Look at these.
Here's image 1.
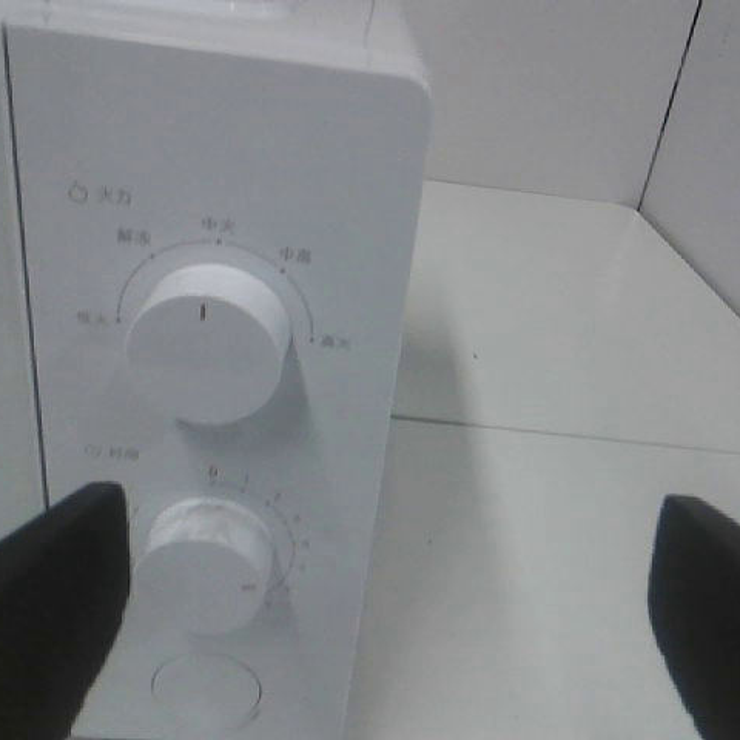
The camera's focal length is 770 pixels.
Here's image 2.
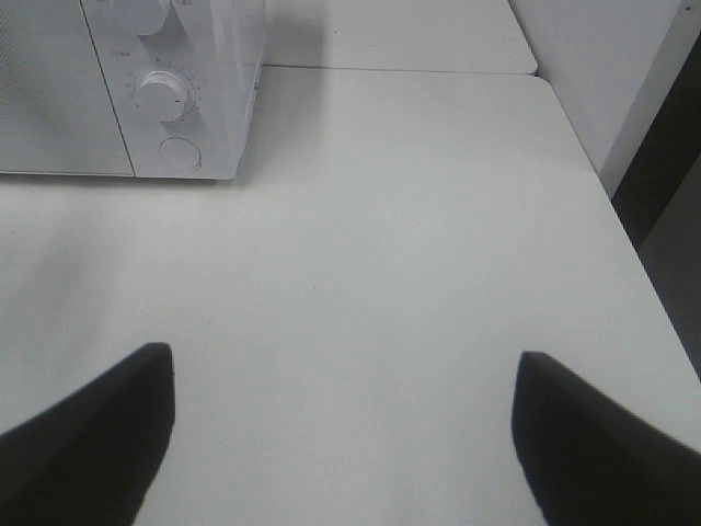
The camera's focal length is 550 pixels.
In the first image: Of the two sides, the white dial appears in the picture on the left.
